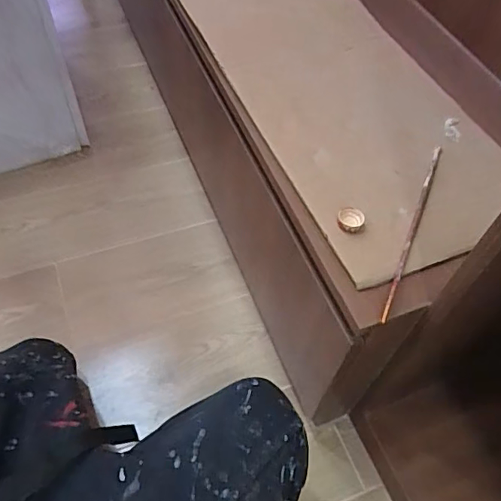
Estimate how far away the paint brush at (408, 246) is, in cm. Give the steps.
Edge pixels: (439, 147), (383, 323)
Actual size across the line of sight ≈ 22.4 cm
Apparent size = √((439 − 383)² + (323 − 147)²) = 185 px
Focal length ≈ 490 px
Distance = focal length × actual size ÷ apparent size = 490 × 22.4 ÷ 185 = 59.3 cm
